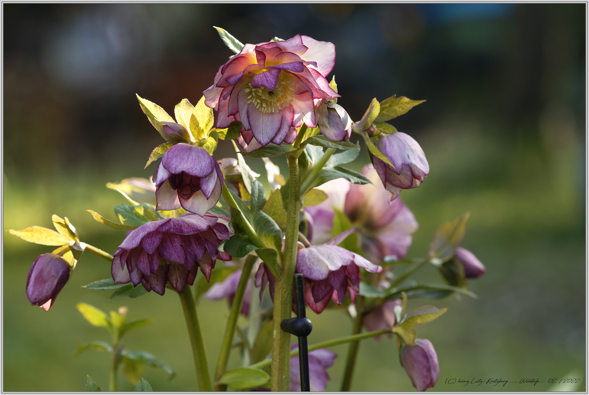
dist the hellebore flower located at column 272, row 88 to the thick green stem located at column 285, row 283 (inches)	3.8
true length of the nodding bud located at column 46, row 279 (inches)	1.1
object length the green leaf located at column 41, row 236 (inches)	1.3
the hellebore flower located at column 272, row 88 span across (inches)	2.5
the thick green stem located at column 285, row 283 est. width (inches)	0.3
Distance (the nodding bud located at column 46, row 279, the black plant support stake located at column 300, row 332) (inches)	5.0
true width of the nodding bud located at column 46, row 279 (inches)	0.7
